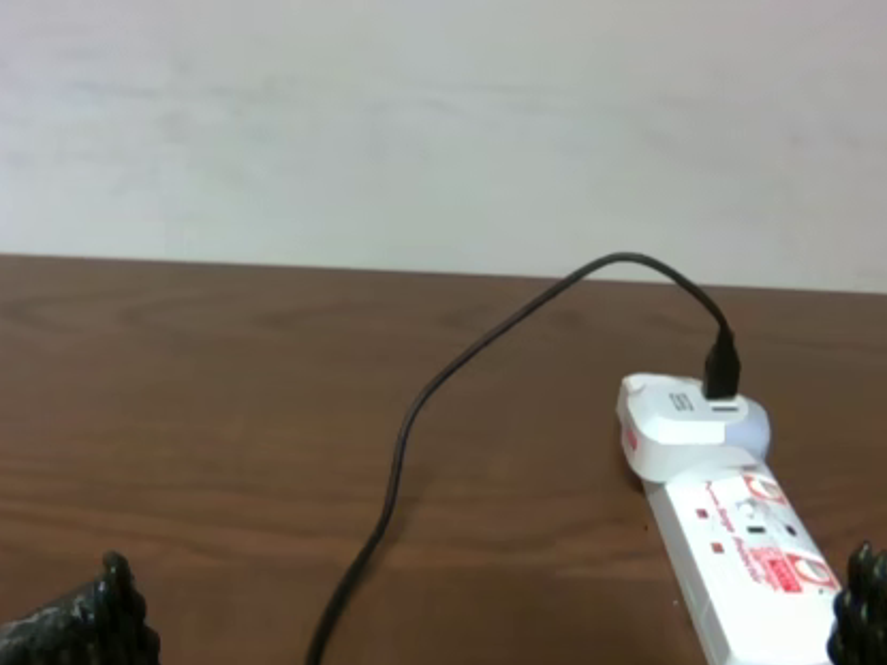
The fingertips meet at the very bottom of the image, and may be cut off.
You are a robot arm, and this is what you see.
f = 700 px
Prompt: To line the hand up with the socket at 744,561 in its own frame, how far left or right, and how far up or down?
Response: 11.0 centimeters to the right; 11.9 centimeters down

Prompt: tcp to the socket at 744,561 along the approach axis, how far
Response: 16.3 centimeters

